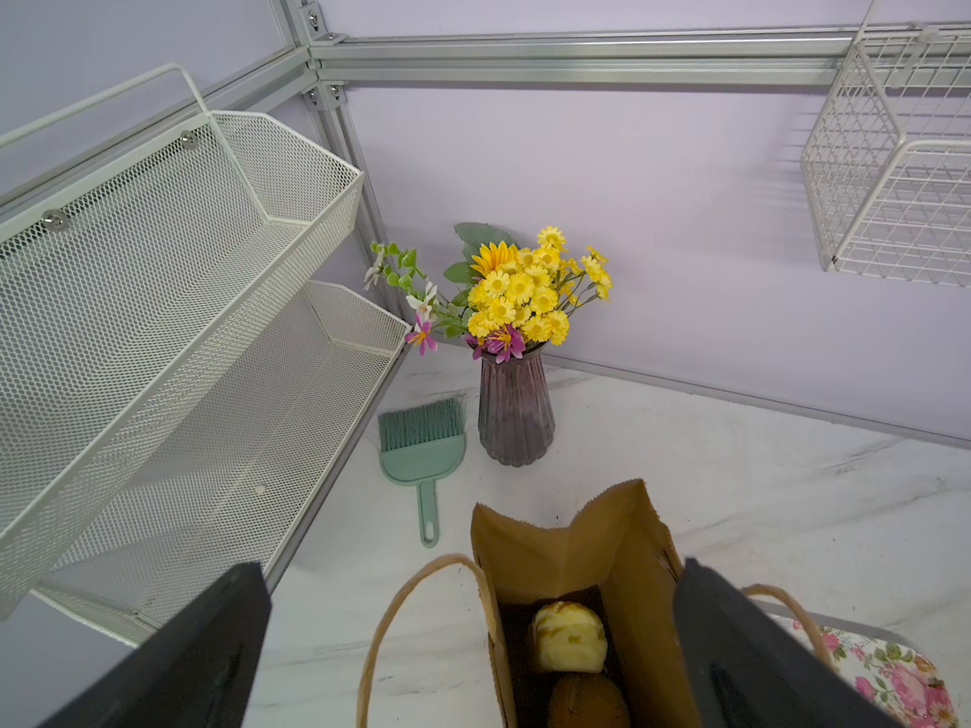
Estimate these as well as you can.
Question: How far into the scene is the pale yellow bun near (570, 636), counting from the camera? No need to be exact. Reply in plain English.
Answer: Maybe 0.35 meters.

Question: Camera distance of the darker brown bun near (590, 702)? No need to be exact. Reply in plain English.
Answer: Maybe 0.34 meters.

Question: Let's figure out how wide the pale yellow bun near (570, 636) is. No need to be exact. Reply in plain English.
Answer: Around 0.07 meters across.

